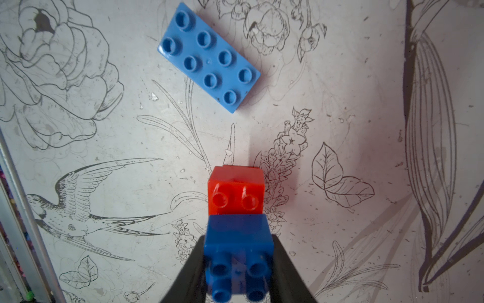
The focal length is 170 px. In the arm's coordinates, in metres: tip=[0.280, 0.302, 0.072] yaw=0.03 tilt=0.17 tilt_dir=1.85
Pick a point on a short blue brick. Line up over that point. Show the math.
Short blue brick: at (194, 47)
Where the gripper would land: (238, 245)
Error right in the picture ≈ -0.031 m
Error up in the picture ≈ 0.102 m
Picture right, in the arm's axes = (cos(yaw), sin(yaw)) = (cos(0.03), sin(0.03)) = (1.000, 0.030)
Picture up, in the arm's axes = (-sin(yaw), cos(yaw)) = (-0.030, 1.000)
Move = error right * picture right + error up * picture up = -0.031 * (1.000, 0.030) + 0.102 * (-0.030, 1.000) = (-0.034, 0.101) m
Target = tip + move = (0.280, 0.302) + (-0.034, 0.101) = (0.246, 0.403) m
Length of the move = sqrt((-0.034)^2 + 0.101^2) = 0.107 m
Lined up already (within 0.02 m)? 0.107 >= 0.02, so no
